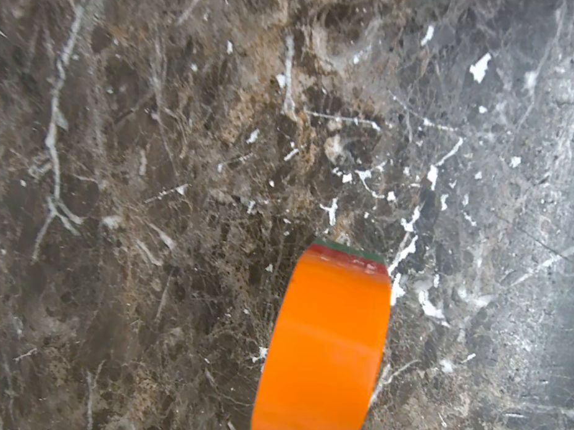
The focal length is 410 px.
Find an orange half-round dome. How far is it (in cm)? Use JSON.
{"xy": [318, 350], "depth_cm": 11.9}
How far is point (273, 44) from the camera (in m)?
0.253
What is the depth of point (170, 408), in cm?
30.9
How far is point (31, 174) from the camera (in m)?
0.306
